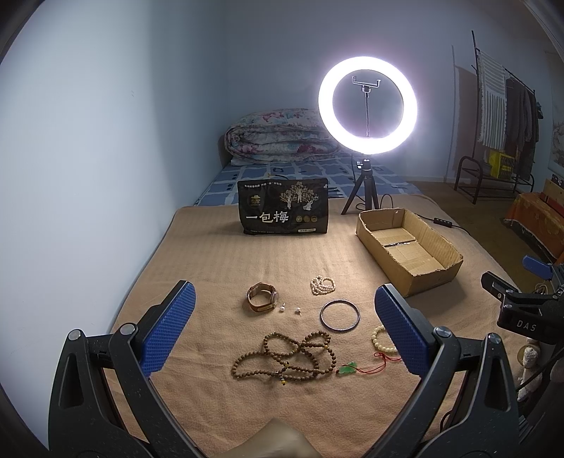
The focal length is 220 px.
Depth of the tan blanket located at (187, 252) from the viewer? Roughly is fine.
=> About 53 centimeters.
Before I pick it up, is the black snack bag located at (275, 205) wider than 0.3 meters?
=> No.
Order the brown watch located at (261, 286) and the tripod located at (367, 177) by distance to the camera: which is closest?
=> The brown watch.
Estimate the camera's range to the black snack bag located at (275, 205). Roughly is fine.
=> About 57 centimeters.
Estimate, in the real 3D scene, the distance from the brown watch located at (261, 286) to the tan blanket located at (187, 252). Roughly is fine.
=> About 25 centimeters.
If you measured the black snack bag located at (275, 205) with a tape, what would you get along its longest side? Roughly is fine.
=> About 23 centimeters.
